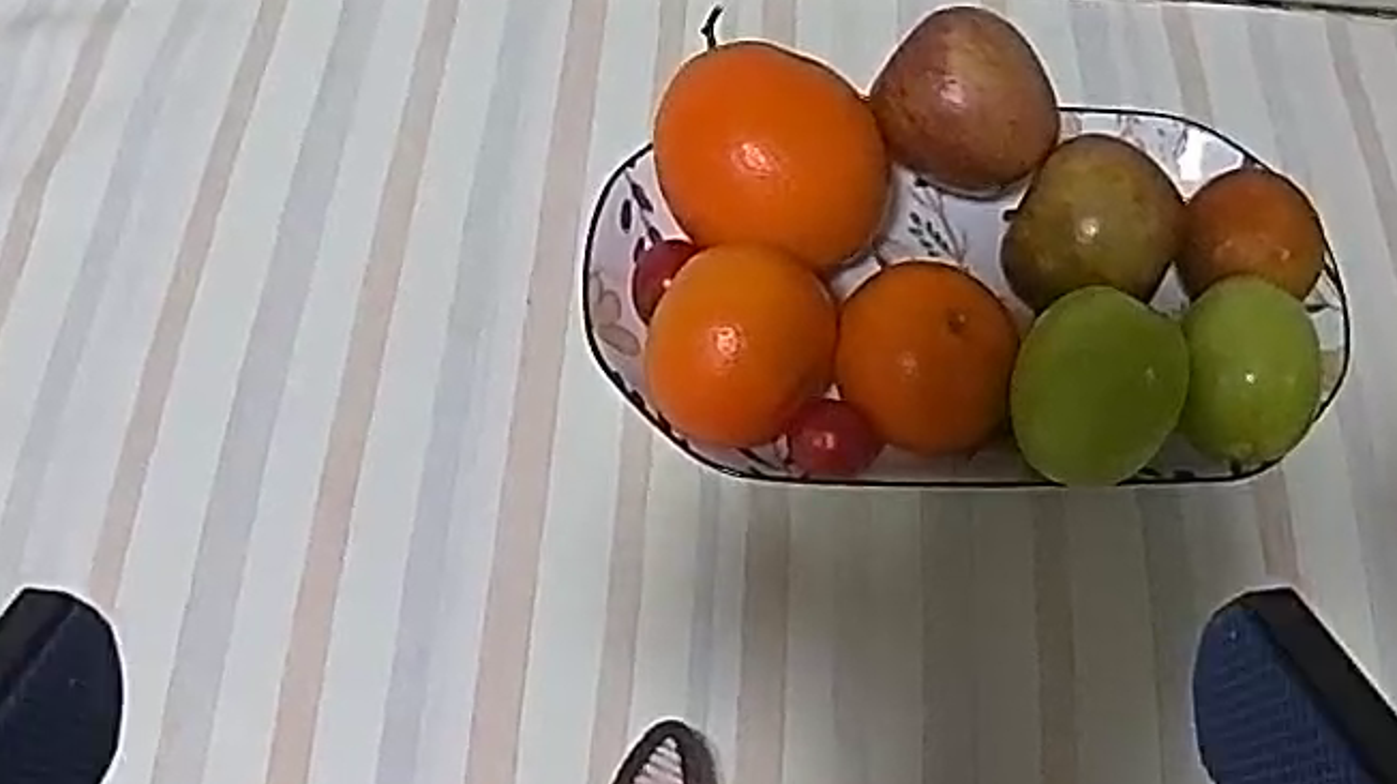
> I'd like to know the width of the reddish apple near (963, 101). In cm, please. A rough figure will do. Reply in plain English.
Measured across, the reddish apple near (963, 101) comes to 7 centimetres.
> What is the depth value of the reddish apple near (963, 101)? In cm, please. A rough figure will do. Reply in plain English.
The z-distance from the camera to the reddish apple near (963, 101) is 44 centimetres.
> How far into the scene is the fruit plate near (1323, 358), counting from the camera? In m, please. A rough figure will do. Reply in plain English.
The fruit plate near (1323, 358) appears at a camera distance of 0.40 metres.
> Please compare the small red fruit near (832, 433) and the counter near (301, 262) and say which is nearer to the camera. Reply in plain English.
Checking the small red fruit near (832, 433) against the counter near (301, 262), the one with less depth is the small red fruit.
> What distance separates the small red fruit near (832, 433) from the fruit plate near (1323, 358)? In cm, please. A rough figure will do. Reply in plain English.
The 3D distance between the small red fruit near (832, 433) and the fruit plate near (1323, 358) comes to 17 centimetres.
